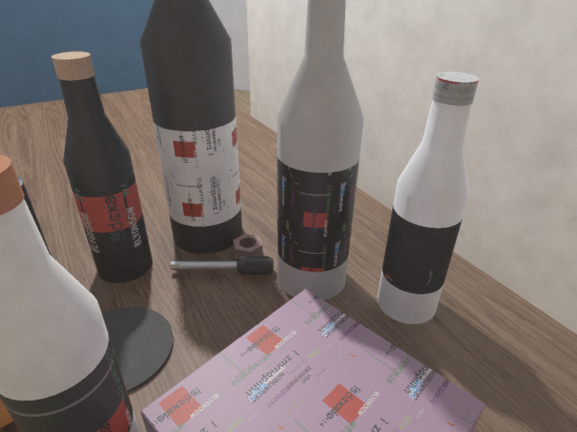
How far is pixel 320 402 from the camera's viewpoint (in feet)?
0.943

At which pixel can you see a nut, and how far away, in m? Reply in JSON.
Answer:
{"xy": [246, 243], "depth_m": 0.504}

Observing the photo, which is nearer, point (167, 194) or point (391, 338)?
point (391, 338)

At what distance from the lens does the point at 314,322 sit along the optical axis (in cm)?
34.9

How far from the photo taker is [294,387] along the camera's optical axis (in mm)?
297

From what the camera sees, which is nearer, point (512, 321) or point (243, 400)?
point (243, 400)

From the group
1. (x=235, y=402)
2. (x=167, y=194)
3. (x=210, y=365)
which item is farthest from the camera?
(x=167, y=194)

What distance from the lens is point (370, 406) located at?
0.286 m

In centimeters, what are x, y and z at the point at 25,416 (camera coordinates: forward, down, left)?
(21.9, 10.6, 13.8)

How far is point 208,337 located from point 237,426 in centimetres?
12.8

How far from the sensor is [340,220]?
0.387m

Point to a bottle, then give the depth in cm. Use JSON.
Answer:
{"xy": [428, 206], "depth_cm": 33.8}

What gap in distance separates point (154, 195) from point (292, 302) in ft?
1.099

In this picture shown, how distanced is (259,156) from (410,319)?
0.424m

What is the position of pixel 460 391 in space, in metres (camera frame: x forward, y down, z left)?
(0.296, 0.125, -0.122)

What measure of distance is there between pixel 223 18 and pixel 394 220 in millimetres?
3258

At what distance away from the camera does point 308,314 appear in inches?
14.04

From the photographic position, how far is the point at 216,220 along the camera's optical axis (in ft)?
1.571

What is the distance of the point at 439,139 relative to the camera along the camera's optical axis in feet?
1.056
